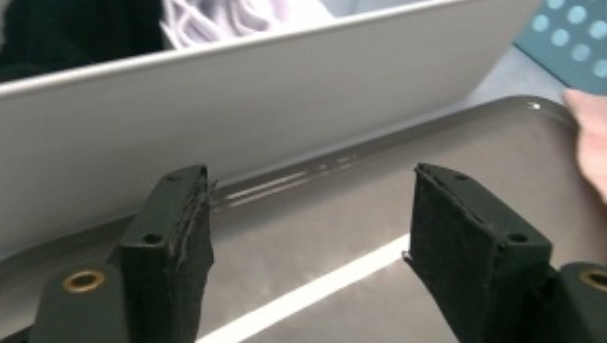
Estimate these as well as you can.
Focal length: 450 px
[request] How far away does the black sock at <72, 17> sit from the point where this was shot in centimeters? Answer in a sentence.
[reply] From where the picture was taken, the black sock at <72, 17> is about 14.0 centimeters away.
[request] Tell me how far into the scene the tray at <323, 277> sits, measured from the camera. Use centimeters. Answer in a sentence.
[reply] The camera depth at the tray at <323, 277> is 17.1 centimeters.
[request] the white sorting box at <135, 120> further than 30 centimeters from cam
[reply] No
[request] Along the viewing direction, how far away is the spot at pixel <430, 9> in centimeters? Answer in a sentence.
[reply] The spot at pixel <430, 9> has a depth from the camera of 16.1 centimeters.
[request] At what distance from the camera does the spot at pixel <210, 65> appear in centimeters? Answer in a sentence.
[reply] Along the camera's viewing axis, the spot at pixel <210, 65> is 12.5 centimeters out.
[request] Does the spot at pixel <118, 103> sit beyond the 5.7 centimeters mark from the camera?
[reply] Yes
